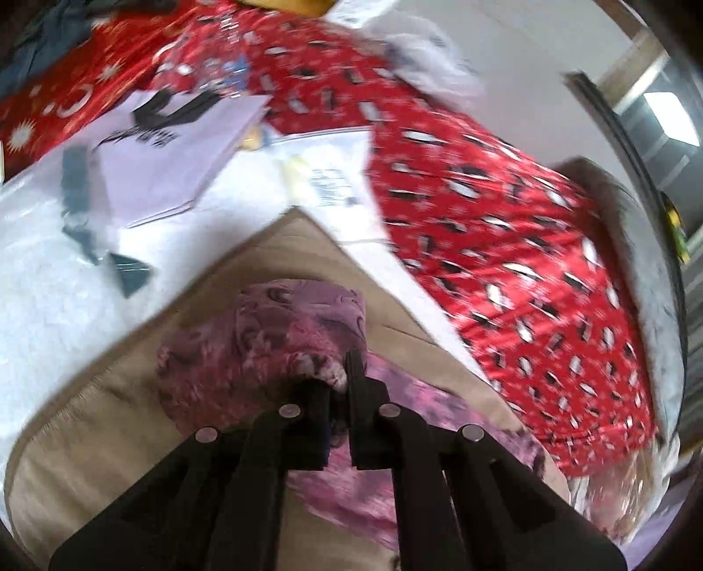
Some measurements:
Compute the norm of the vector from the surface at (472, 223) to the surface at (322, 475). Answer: 33.4 centimeters
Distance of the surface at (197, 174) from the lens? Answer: 23.8 centimeters
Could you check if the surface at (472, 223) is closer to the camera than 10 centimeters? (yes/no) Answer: no
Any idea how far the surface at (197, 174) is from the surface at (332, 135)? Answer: 19.4 centimeters
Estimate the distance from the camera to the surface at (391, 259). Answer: 39.4 centimeters
